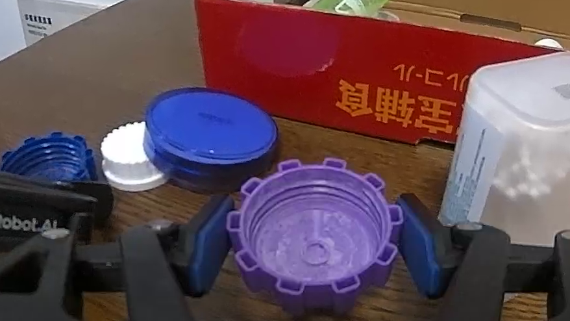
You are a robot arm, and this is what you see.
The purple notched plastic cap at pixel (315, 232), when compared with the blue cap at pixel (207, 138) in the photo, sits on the right.
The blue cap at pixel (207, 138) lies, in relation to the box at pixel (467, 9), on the left side of it in the image.
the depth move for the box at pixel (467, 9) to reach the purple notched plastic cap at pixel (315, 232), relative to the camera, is closer
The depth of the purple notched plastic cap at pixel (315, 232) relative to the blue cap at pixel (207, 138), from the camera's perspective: closer.
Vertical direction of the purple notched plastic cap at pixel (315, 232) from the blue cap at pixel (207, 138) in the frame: down
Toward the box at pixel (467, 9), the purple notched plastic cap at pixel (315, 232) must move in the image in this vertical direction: up.
